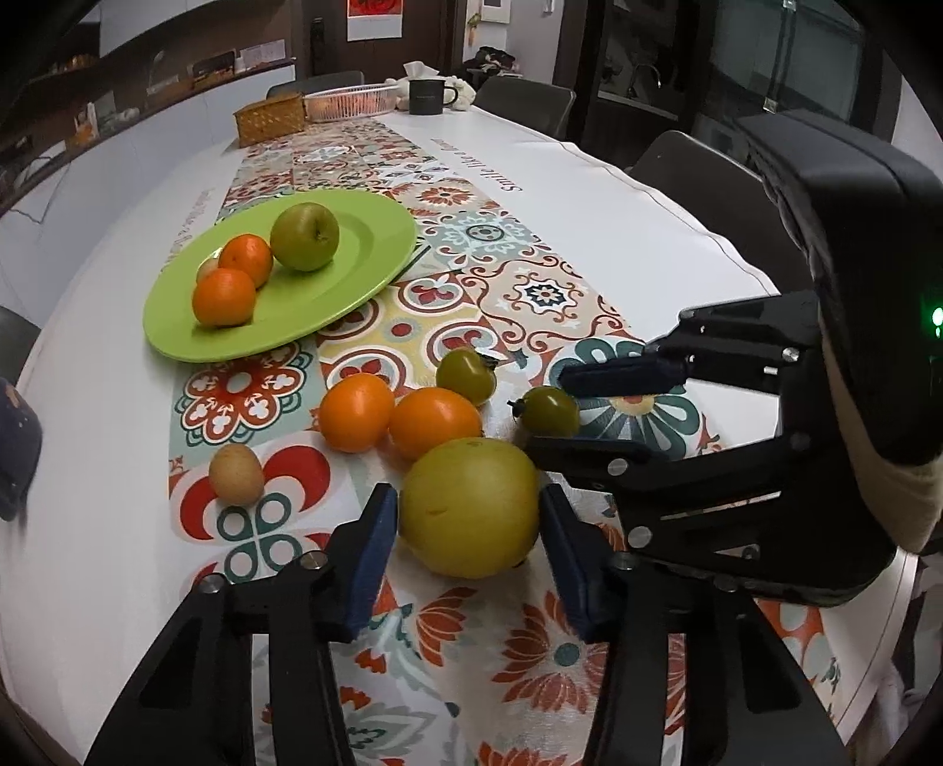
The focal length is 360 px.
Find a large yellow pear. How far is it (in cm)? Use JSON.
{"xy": [470, 506], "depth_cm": 10.0}
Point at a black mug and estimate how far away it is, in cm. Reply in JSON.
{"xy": [427, 96], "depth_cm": 62.0}
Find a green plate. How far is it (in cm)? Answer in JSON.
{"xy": [353, 276], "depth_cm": 21.2}
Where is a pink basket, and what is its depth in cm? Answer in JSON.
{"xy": [350, 99], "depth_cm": 60.0}
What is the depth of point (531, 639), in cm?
11.5
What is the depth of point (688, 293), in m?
0.262
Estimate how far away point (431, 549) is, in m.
0.102
